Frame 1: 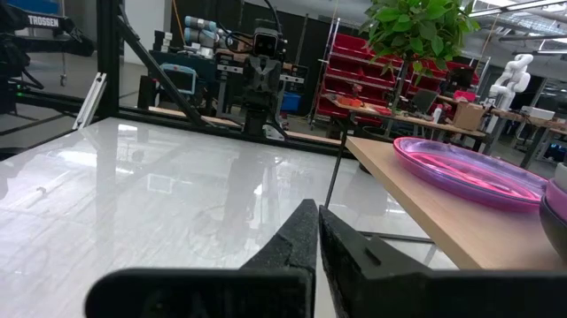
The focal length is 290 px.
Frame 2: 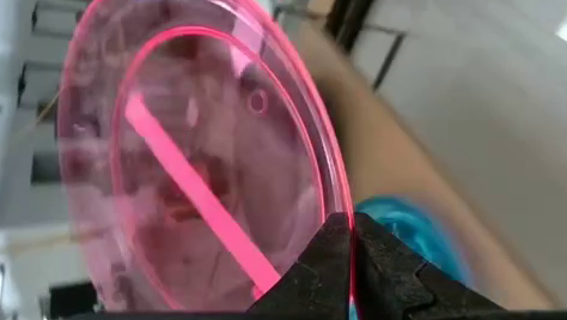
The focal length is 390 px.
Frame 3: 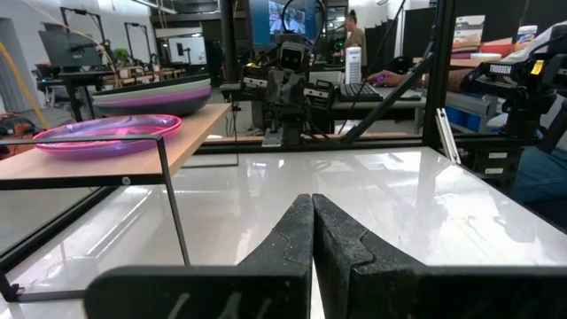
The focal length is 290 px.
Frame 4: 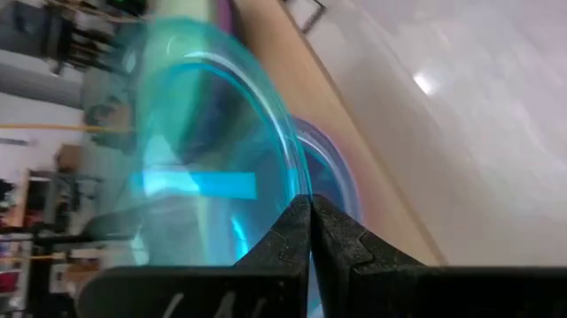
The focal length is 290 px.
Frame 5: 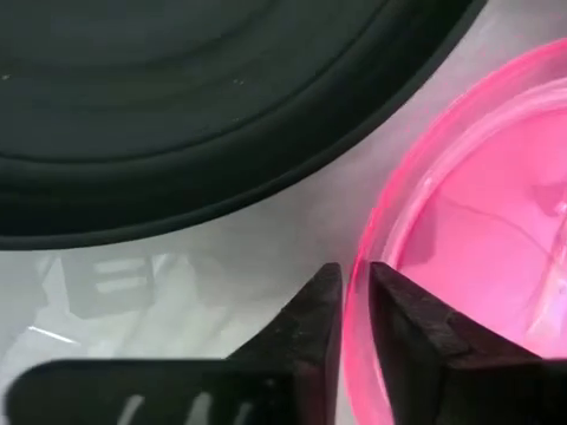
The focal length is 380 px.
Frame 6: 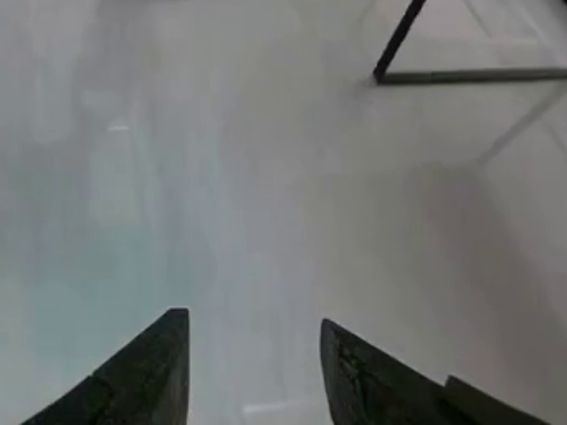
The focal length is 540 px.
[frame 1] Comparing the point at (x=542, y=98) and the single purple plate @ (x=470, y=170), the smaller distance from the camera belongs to the single purple plate @ (x=470, y=170).
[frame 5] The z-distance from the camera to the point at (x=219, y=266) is 0.103 m.
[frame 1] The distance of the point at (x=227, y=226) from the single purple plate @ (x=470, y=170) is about 0.303 m.
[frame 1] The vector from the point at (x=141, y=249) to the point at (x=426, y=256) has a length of 0.383 m.
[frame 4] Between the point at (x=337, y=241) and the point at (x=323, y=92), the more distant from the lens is the point at (x=323, y=92).
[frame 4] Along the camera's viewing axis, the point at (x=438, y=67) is 0.273 m out.
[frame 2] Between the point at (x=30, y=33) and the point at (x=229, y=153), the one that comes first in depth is the point at (x=229, y=153).
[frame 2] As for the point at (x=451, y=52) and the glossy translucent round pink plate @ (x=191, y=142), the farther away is the point at (x=451, y=52).
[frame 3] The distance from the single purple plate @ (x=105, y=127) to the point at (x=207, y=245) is 0.202 m.
